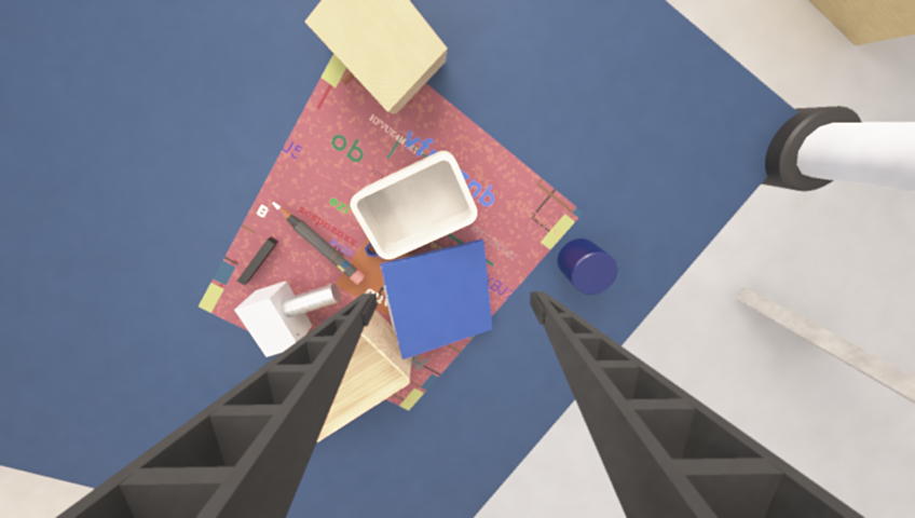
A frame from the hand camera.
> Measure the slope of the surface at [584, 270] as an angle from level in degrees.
Around 0 deg
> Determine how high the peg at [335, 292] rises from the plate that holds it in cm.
Around 6.2 cm
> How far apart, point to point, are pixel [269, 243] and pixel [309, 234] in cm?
Around 4.8 cm
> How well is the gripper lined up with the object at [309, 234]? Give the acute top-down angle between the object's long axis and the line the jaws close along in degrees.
Around 49 deg
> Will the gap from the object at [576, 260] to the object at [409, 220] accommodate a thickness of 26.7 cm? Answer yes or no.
No
